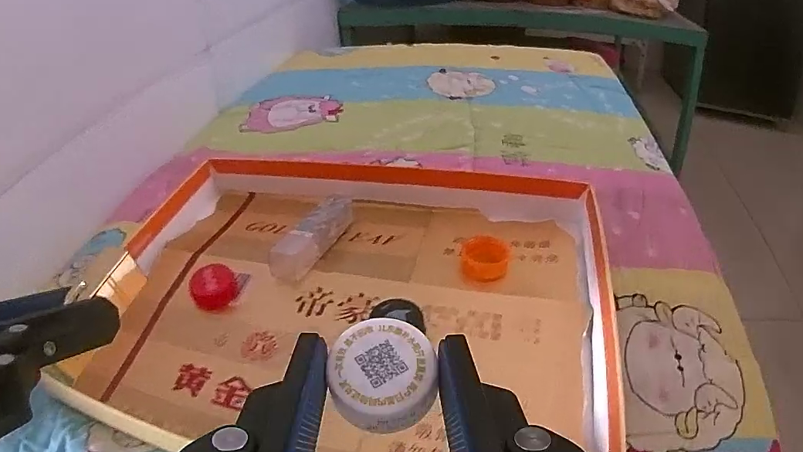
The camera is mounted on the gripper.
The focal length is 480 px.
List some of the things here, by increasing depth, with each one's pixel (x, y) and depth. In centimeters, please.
- black bottle cap: [403, 310]; 24.8 cm
- red bottle cap: [214, 287]; 27.2 cm
- clear plastic bottle: [294, 254]; 27.8 cm
- orange bottle cap: [484, 258]; 29.2 cm
- green metal table: [674, 28]; 79.9 cm

